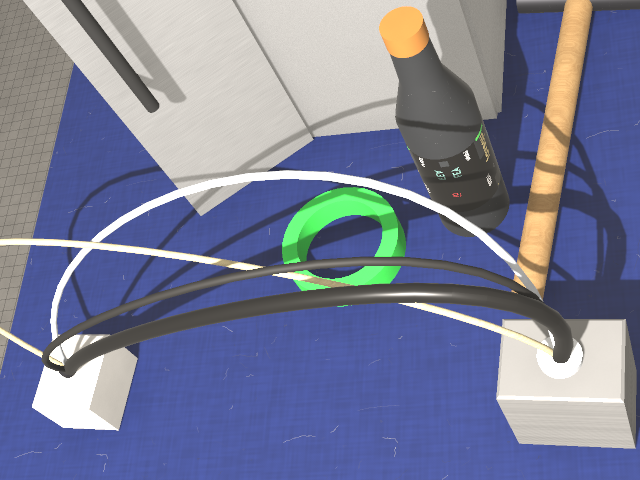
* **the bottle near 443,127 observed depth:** 728 mm.
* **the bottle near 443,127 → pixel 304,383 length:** 243 mm.
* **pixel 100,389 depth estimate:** 841 mm.
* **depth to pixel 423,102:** 716 mm.
